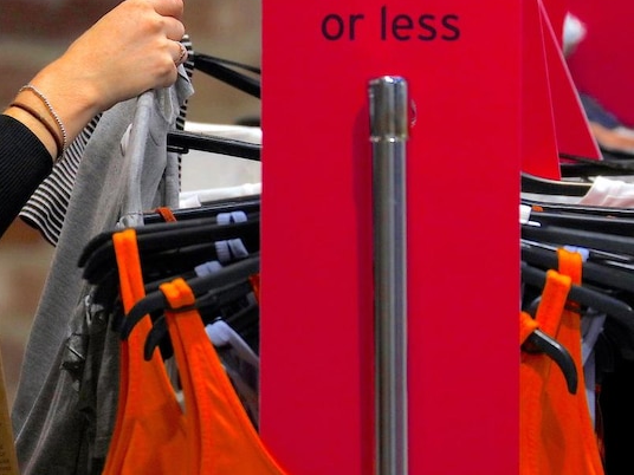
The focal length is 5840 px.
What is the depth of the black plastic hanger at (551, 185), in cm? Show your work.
Edges: (520, 182), (588, 190)
Physical size ≈ 5.5 cm
Apparent size = √((588 − 520)² + (190 − 182)²) = 68 px
Depth = focal length × physical size ÷ apparent size = 5840 × 5.5 ÷ 68 = 472.4 cm
